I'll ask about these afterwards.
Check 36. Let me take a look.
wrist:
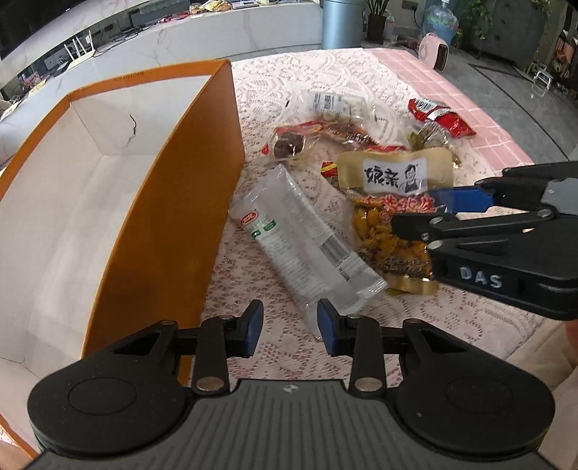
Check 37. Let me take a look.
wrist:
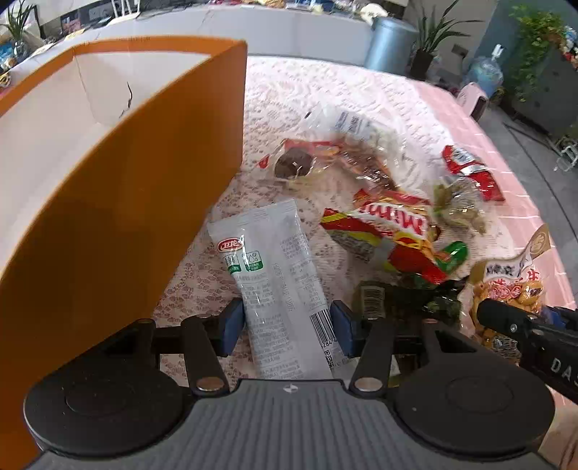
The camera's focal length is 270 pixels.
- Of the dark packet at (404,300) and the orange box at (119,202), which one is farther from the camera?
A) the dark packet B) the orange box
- A)
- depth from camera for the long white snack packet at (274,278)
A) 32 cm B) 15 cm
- B)
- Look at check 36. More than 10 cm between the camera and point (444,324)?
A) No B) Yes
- B)
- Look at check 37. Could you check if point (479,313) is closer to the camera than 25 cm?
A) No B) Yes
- B)
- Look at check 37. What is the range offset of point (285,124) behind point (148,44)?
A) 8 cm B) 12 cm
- B)
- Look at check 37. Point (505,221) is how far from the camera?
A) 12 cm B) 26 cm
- B)
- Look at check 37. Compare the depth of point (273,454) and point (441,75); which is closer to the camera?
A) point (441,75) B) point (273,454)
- B)
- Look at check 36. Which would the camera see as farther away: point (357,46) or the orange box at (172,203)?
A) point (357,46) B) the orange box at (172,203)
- A)
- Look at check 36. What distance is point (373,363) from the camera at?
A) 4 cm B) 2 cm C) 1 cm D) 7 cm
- D)
